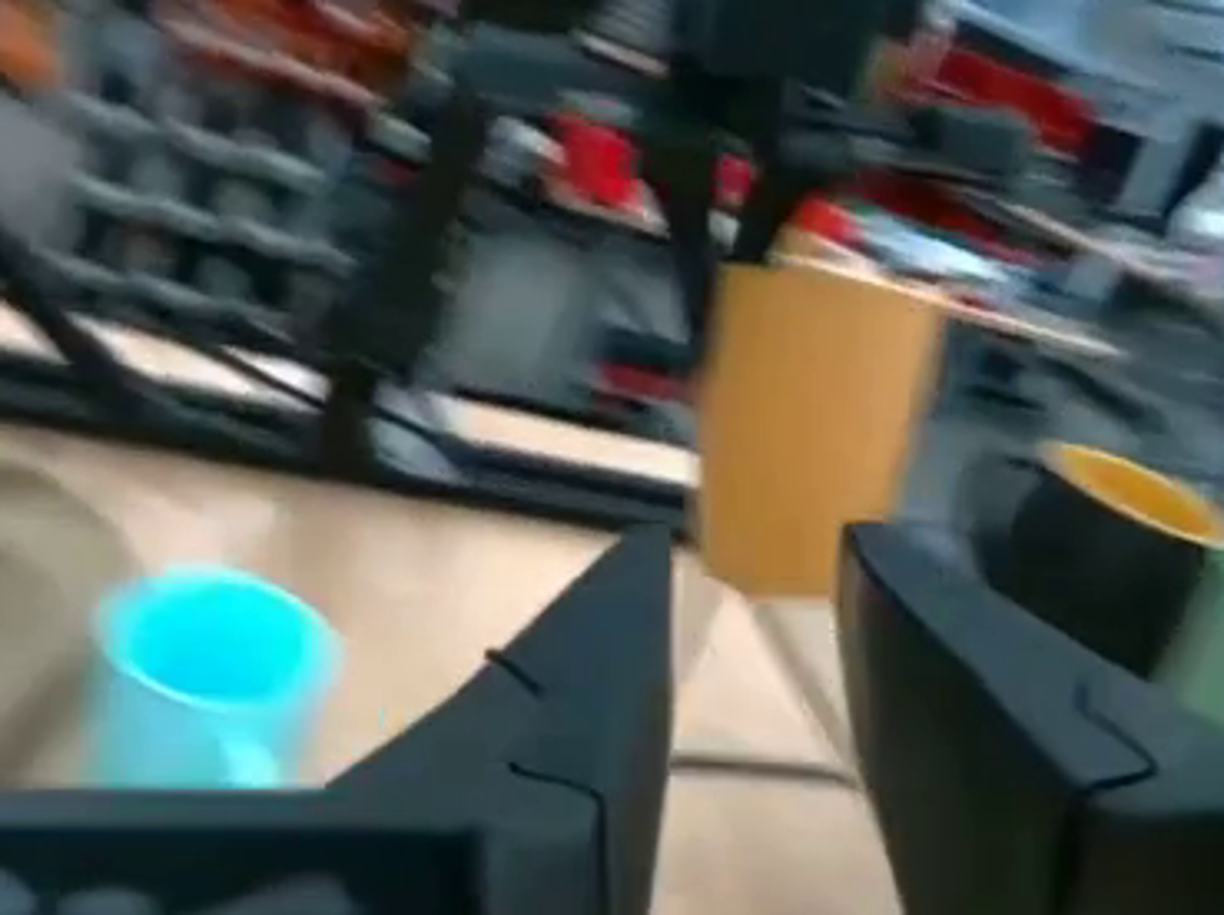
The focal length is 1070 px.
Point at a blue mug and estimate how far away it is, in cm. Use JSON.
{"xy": [220, 654], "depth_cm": 46.3}
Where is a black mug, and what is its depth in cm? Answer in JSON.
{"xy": [1096, 532], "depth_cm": 46.3}
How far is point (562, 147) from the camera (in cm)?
236.9
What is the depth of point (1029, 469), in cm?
50.7
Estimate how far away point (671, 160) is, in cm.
33.8
